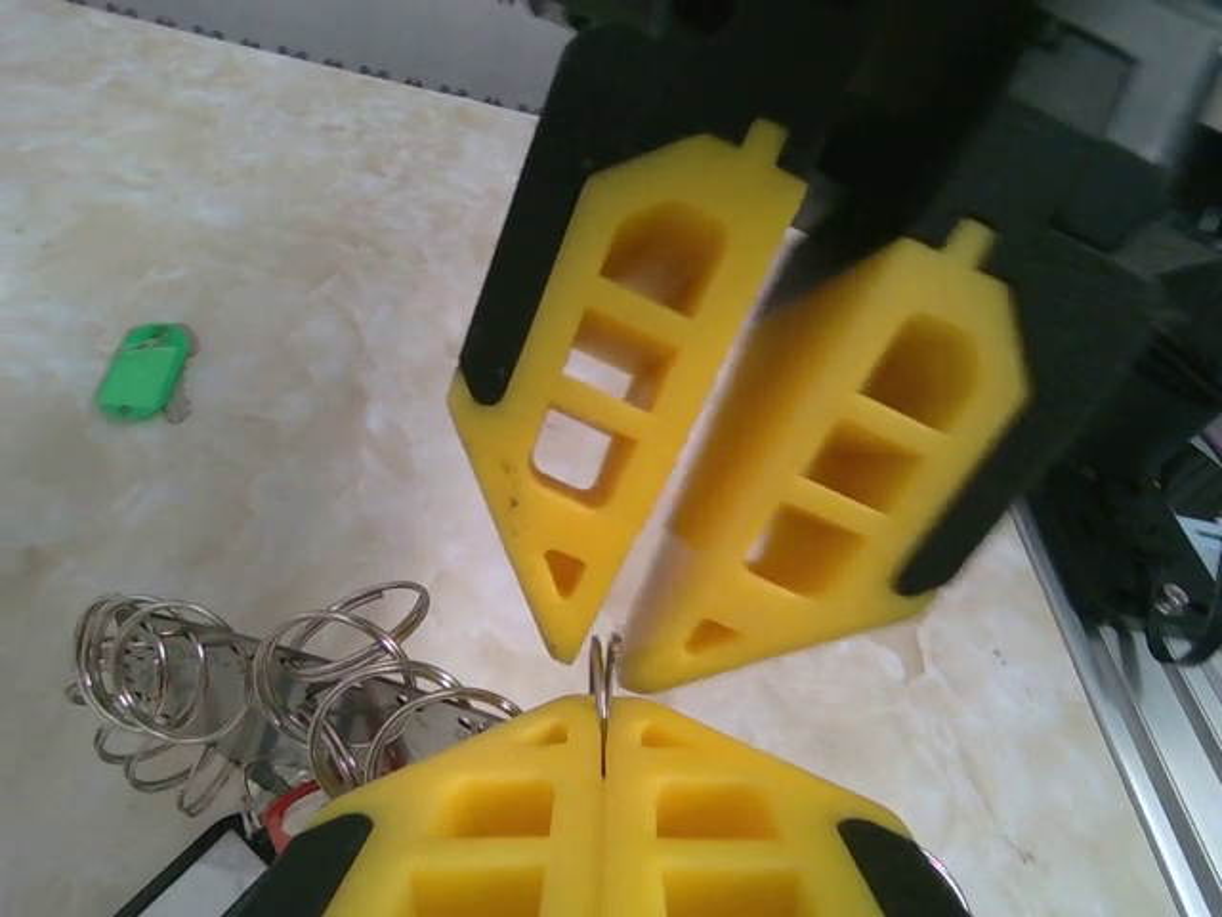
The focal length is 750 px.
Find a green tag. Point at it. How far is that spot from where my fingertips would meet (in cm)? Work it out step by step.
Where the fingertips would meet: at (604, 739), depth: about 9.4 cm
Green tag: at (146, 369), depth: about 27.3 cm
Forward = object depth - fingertip depth = 27.3 - 9.4 = 17.9 cm
Right of the fingertips: about -16.6 cm
Down from the fingertips: about -6.9 cm
Distance = sqrt(forward^2 + right^2 + down^2) = sqrt(17.9^2 + (-16.6)^2 + (-6.9)^2) = 25.4 cm
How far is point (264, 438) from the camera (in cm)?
27.1
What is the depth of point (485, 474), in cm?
8.5
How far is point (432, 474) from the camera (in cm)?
27.7
